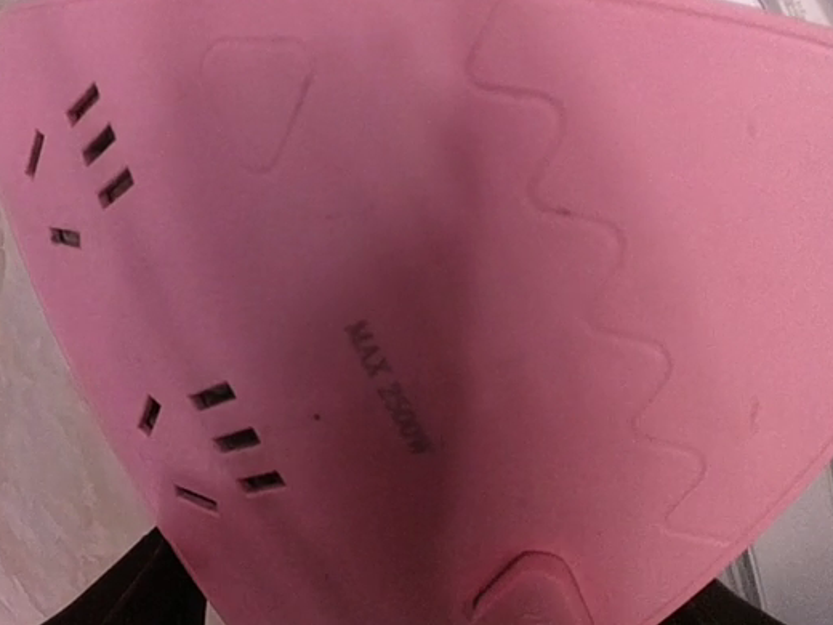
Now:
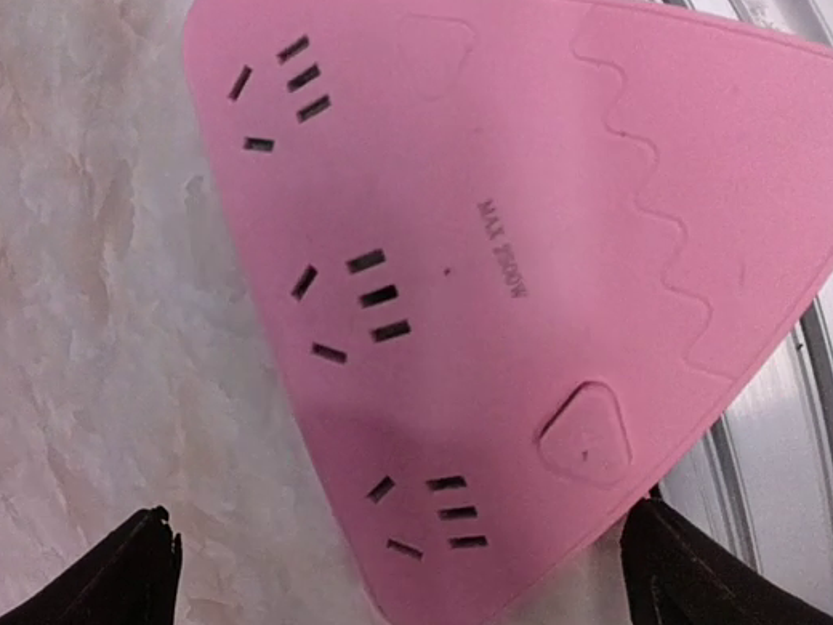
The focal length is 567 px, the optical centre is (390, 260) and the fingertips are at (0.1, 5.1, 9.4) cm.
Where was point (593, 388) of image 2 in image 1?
[536, 565]
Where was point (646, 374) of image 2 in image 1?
[610, 536]
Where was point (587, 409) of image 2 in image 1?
[529, 589]
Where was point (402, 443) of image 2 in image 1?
[304, 600]
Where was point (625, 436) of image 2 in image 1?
[585, 608]
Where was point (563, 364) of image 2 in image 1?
[491, 531]
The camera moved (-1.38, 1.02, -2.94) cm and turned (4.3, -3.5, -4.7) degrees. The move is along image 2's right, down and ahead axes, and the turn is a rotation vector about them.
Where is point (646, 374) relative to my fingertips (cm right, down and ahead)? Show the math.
Match in image 1: (610, 536)
Lens distortion: large, but it has little effect on this depth
Without the rotation = (610, 536) rotated by (-4.3, 3.5, 4.7) degrees = (634, 619)
Disparity in y = 619 − 374 = 245 px
Pixels from centre = 619 − 260 = 359 px
Depth = (focal length × move down − pixels from centre × move ahead) ÷ disparity = (567 × 1.02 − 359 × (-2.94)) ÷ 245 = (578.34 − (-1055.46)) ÷ 245 = 1633.8 ÷ 245 = 6.7 cm
Right of the camera ≈ 3.3 cm
Down from the camera ≈ 1.5 cm
From the fingertips = (right, down, depth) − fingertips = (3.3, 1.5, 6.7) − (0.1, 5.1, 9.4) = (3.2, -3.6, -2.7) cm
Would the fingertips close on that exact spot? no
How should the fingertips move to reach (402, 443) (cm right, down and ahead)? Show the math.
Match in image 1: (304, 600)
Lens distortion: too large to triangulate
Depth ≈ 9.7 cm
Right of the camera = (x − centre x) × depth ÷ focal length = (402 − 390) × 9.7 ÷ 567 = 0.2 cm
Down from the camera = (y − centre y) × depth ÷ focal length = (443 − 260) × 9.7 ÷ 567 = 3.1 cm
From the fingertips = (right, down, depth) − fingertips = (0.2, 3.1, 9.7) − (0.1, 5.1, 9.4) = (0.1, -2.0, 0.3) cm
Would the fingertips close on that exact spot? maybe
